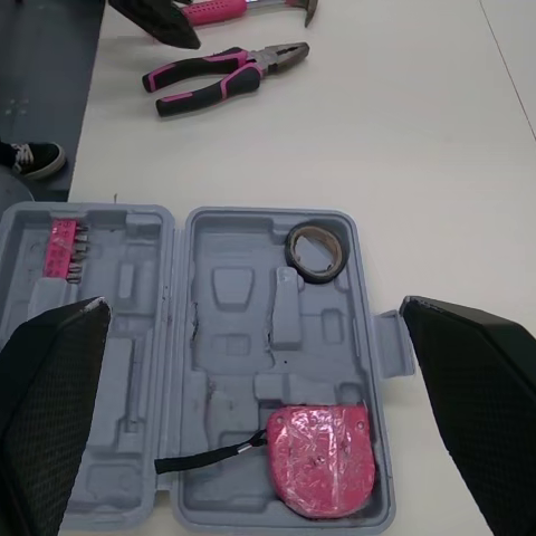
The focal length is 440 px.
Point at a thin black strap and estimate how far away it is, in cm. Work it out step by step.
Location: (198, 460)
Endpoints: (157, 469), (265, 438)
Size in pixels = √((265 − 157)² + (469 − 438)²) = 112 px
True size ≈ 6.2 cm
Distance = focal length × true size / size in pixels = 440 × 6.2 / 112 = 24.4 cm
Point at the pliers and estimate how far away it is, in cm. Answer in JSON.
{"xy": [245, 67], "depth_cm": 37.1}
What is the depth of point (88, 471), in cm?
24.3
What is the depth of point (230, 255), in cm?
30.7
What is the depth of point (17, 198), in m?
0.425
